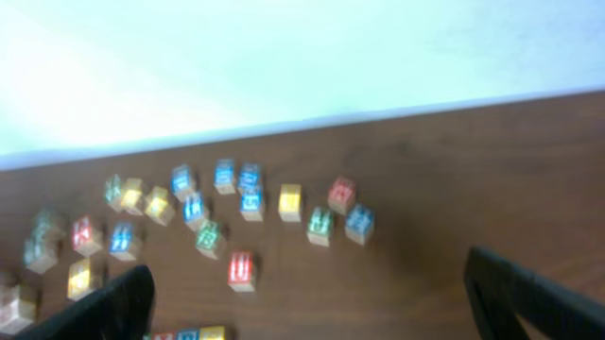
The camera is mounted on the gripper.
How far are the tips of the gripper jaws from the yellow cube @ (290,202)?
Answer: 363mm.
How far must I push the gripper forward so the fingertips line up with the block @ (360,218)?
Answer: 283mm forward.
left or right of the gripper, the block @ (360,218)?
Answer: Right, I think.
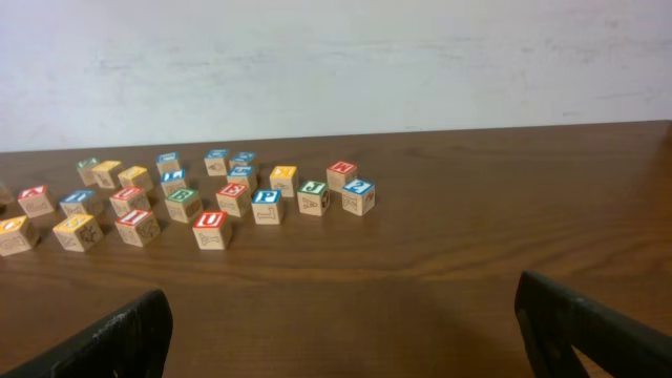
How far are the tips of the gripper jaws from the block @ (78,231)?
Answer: 398mm.
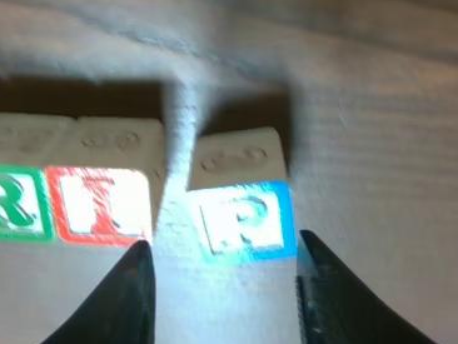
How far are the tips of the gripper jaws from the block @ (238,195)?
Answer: 27mm.
